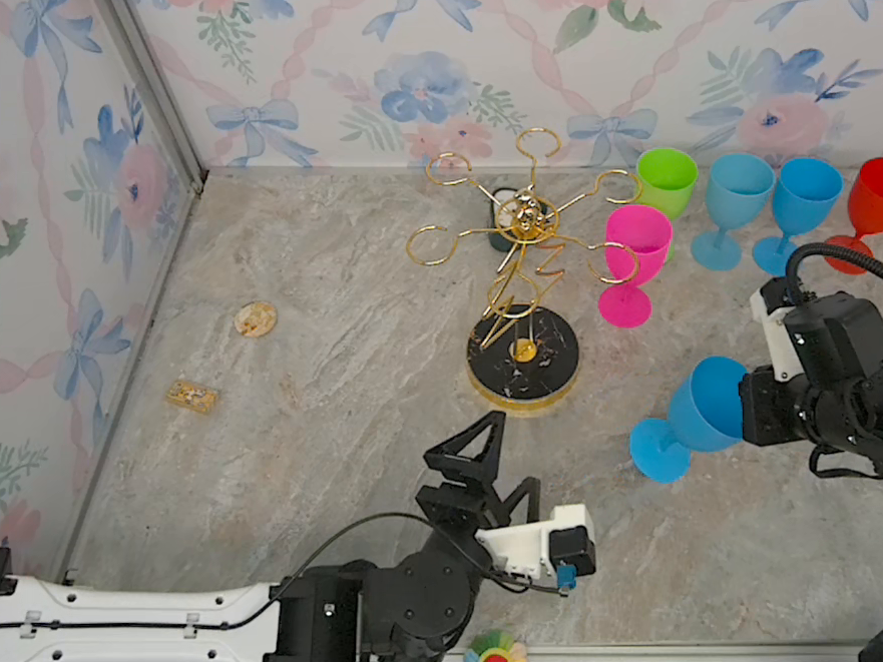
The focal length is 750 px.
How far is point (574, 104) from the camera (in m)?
1.170
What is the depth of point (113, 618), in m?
0.497
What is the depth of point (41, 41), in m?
0.875
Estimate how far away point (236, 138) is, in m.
1.218
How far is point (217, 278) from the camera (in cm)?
110.0
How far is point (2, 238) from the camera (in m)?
0.796
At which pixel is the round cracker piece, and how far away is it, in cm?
(254, 319), 104.8 cm
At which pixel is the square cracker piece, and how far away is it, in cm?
(202, 400), 96.3 cm
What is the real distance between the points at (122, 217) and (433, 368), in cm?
49.5
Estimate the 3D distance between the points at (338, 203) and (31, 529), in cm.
58.5
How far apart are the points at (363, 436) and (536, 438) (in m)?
0.220
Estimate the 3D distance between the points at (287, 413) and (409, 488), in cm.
19.3
